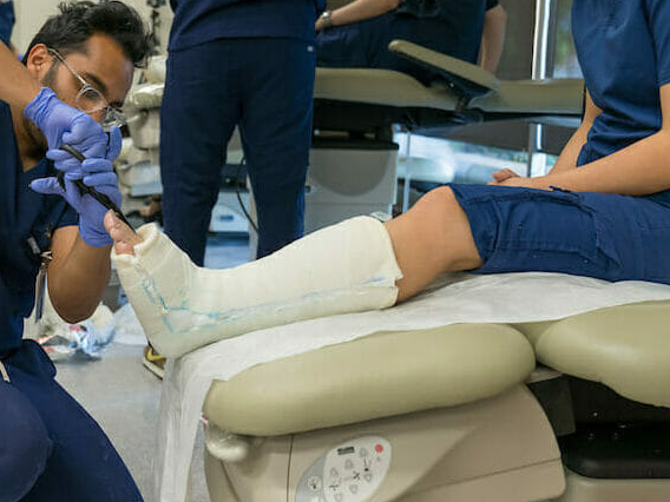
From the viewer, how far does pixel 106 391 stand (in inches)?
84.9

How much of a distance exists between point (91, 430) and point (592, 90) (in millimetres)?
916

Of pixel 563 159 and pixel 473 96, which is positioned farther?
pixel 473 96

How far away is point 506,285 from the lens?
4.05 ft

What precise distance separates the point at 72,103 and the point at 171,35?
0.90 meters

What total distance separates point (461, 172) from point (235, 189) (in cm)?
255

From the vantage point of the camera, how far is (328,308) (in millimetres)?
1188

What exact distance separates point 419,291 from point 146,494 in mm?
709

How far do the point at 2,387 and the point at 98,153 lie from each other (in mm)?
356

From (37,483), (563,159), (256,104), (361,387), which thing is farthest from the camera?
(256,104)

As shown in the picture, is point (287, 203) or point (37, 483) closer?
point (37, 483)

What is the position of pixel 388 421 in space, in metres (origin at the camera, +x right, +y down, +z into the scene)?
(0.05, 0.18, 1.03)

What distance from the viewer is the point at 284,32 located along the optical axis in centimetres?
201

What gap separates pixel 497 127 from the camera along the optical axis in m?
5.29

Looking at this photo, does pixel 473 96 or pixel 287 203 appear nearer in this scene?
pixel 287 203

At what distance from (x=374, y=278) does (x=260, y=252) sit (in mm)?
1089

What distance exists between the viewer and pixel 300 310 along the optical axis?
1.17 meters

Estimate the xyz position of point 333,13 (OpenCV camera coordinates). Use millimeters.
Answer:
(-5, -726, 2893)

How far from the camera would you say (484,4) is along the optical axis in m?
2.90

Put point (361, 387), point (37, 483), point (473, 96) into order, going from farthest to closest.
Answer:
1. point (473, 96)
2. point (37, 483)
3. point (361, 387)

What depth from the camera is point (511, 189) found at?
4.12 ft

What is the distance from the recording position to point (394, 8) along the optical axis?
2.77 m

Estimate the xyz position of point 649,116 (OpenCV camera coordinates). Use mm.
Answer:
(423, -186, 1361)
